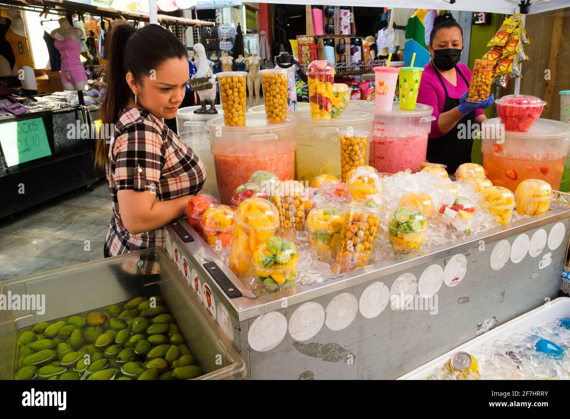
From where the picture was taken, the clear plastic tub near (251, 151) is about 1.7 m away.
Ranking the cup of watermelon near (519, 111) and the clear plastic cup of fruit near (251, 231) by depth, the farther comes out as the cup of watermelon.
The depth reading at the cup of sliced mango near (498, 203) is 1.6 m.
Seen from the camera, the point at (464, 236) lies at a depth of 1.5 m.
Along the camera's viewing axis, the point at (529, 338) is 1.6 m out.
